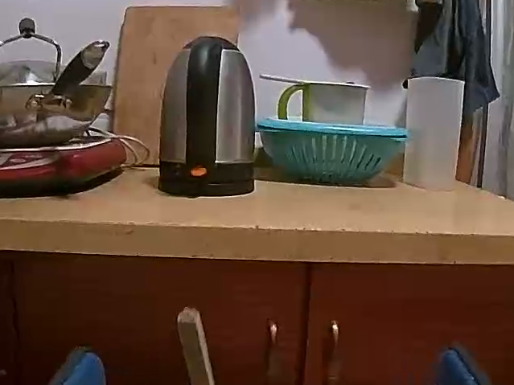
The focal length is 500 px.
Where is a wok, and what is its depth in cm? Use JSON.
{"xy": [22, 101], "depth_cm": 67.4}
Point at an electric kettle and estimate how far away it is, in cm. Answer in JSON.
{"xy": [207, 117], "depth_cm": 67.6}
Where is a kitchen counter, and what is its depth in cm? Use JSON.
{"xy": [191, 214], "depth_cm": 60.0}
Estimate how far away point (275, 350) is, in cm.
60.1
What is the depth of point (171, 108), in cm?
68.5
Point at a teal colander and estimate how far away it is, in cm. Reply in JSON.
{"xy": [328, 149], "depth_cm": 83.8}
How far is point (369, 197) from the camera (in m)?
0.779
